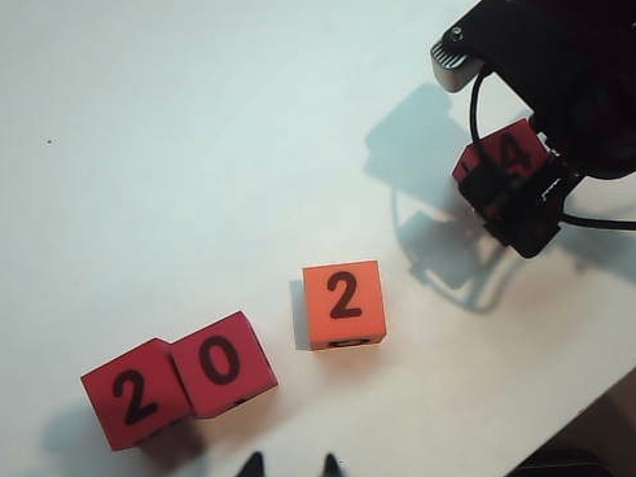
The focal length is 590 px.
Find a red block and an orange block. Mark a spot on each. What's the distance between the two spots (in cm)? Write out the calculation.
Red block: pixel (223, 366), depth ≈ 37.4 cm
Orange block: pixel (343, 294), depth ≈ 39.2 cm
Gap in the image plane ≈ 8.8 cm
Depth gap = 39.2 - 37.4 = 1.8 cm
Distance = √(gap in the image plane² + depth gap²) = √(8.8² + 1.8²) = 9.0 cm
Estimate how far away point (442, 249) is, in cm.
45.6
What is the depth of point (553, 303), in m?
0.447
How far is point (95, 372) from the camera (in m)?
0.372
